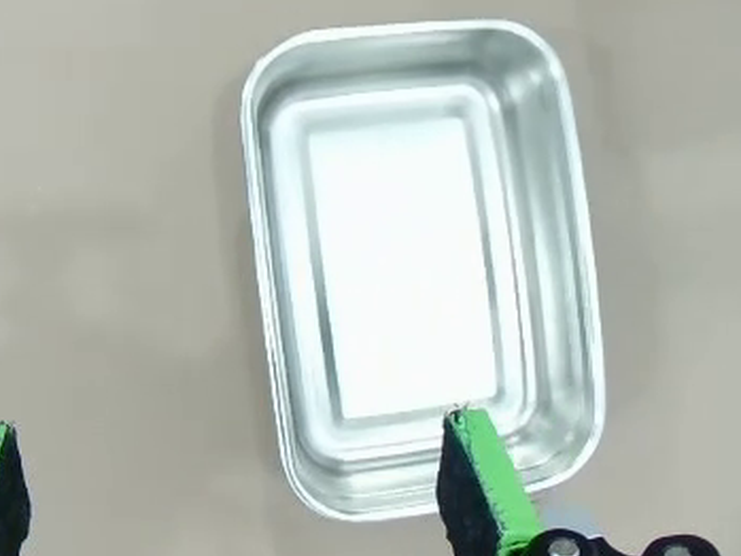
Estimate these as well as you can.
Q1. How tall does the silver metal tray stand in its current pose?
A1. 4.9 centimeters.

